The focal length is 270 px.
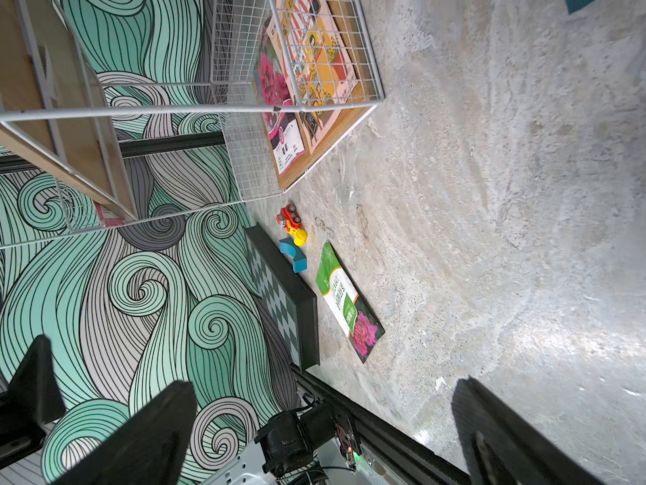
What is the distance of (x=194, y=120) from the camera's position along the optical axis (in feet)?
2.613

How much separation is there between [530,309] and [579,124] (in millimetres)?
104

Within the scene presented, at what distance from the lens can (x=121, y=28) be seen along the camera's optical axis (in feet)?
1.628

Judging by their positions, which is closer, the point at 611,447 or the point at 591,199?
the point at 591,199

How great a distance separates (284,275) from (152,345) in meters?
0.467

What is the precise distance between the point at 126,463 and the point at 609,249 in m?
0.207

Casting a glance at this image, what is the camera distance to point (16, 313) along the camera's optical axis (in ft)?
2.076

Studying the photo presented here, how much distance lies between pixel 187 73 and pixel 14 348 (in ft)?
2.365

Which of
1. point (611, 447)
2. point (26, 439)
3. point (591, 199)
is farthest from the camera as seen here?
point (26, 439)

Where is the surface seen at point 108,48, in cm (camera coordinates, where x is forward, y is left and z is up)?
(52.0, 42.2, 35.6)

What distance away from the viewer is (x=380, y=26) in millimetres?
218

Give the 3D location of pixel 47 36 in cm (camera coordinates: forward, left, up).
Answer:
(21.6, 22.7, 15.8)

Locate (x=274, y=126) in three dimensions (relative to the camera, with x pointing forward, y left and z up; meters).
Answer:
(0.429, 0.078, 0.172)

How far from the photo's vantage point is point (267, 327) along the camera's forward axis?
2.782 feet

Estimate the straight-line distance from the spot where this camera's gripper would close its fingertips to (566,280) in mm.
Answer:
154

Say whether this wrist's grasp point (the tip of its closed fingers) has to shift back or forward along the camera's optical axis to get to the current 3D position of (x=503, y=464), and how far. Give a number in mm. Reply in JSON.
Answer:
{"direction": "back", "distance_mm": 28}

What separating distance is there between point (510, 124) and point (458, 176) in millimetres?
43

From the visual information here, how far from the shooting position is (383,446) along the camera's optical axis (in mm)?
414

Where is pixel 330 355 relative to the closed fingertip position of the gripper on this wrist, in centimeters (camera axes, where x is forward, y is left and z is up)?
(41.4, -1.6, -14.7)

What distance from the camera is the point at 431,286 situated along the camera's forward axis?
0.809 feet

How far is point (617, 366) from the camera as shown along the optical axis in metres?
0.147

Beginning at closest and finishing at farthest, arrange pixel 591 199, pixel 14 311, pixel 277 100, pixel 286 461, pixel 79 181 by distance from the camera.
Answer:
pixel 591 199
pixel 79 181
pixel 277 100
pixel 286 461
pixel 14 311

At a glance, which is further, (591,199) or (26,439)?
(26,439)

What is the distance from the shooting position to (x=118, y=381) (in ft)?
2.255

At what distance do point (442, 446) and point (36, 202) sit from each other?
1004 mm

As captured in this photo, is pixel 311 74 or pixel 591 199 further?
pixel 311 74

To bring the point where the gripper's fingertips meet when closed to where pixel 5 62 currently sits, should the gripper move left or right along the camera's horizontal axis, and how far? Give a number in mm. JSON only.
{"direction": "left", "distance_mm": 181}
